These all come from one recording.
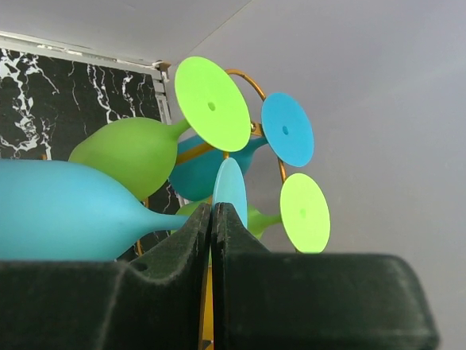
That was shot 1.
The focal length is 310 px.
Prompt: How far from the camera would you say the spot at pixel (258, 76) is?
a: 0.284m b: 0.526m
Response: b

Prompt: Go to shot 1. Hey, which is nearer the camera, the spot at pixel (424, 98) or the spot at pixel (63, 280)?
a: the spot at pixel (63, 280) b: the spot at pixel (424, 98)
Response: a

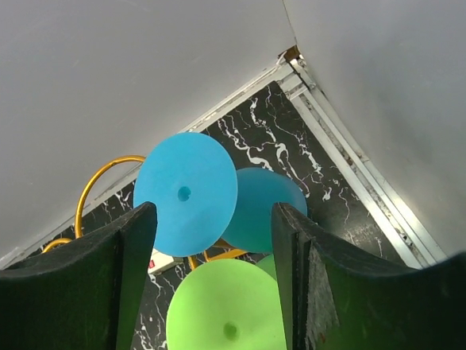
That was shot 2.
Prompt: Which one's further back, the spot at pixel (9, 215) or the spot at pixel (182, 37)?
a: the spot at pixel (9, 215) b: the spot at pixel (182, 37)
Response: a

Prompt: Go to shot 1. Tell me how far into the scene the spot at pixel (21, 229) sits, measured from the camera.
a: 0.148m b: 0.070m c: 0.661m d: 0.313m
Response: a

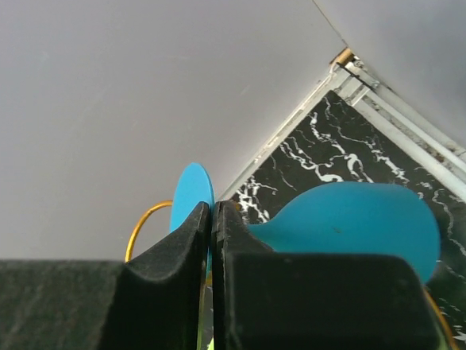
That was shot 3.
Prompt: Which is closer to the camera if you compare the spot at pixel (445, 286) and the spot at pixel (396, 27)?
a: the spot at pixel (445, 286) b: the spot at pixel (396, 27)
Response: b

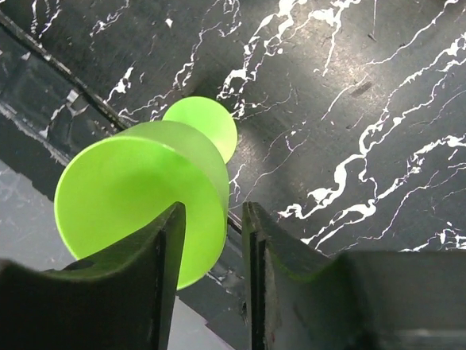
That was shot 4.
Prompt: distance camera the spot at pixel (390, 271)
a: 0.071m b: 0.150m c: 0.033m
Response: c

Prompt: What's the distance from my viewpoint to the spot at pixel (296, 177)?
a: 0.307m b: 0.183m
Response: a

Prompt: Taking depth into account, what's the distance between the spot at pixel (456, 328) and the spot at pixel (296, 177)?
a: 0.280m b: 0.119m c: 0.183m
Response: a

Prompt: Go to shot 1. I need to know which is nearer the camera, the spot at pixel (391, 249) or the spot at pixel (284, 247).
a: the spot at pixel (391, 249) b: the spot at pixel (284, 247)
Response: a

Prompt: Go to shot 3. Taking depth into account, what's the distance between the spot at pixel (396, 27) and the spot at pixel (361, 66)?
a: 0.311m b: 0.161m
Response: a

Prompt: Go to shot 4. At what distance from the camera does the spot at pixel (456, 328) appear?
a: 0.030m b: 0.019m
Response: a

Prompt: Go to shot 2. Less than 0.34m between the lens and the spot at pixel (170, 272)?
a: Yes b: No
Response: b

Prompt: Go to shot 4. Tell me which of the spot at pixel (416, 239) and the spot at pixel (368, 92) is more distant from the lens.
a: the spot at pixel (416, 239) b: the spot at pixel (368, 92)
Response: a

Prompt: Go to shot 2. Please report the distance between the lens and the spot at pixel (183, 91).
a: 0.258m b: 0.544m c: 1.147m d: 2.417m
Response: b

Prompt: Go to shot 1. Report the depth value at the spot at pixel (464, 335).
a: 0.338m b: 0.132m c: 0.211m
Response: a

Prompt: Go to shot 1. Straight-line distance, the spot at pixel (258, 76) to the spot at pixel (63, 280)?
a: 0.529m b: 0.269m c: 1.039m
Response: a

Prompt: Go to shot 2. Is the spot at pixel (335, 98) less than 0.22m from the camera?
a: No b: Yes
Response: a

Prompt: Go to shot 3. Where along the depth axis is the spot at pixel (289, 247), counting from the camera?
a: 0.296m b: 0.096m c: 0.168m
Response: c

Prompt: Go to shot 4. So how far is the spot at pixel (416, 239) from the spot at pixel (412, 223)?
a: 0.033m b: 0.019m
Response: b

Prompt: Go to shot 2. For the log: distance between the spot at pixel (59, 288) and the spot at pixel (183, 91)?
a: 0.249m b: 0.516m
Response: b

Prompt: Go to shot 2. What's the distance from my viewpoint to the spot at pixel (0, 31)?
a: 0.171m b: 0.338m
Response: b

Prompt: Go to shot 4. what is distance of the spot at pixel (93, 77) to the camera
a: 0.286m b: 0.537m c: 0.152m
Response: a

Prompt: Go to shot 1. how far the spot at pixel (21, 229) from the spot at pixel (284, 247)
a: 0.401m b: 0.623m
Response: a

